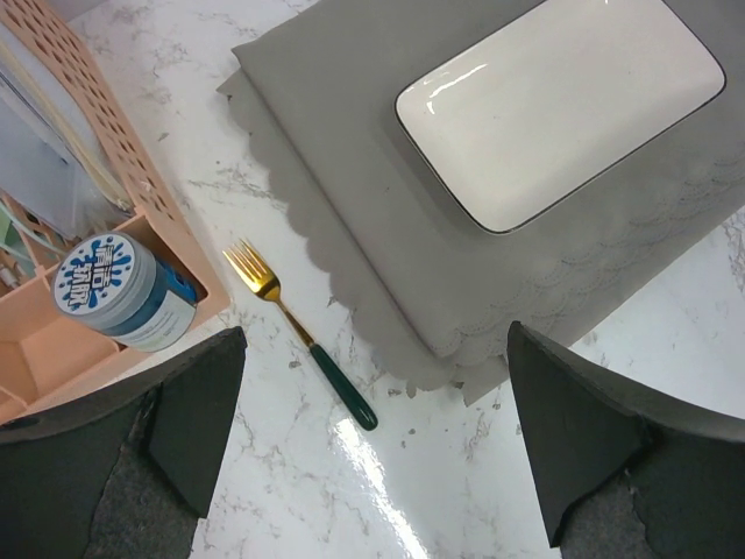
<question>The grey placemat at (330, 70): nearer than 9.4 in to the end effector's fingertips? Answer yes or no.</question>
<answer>no</answer>
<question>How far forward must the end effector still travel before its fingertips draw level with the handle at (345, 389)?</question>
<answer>3.3 in</answer>
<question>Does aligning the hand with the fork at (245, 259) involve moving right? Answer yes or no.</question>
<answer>no</answer>
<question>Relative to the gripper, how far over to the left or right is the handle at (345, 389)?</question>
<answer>1.0 in left</answer>
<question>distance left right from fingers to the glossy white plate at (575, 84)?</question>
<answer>6.9 in right</answer>
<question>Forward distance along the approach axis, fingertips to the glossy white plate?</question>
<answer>12.0 in</answer>
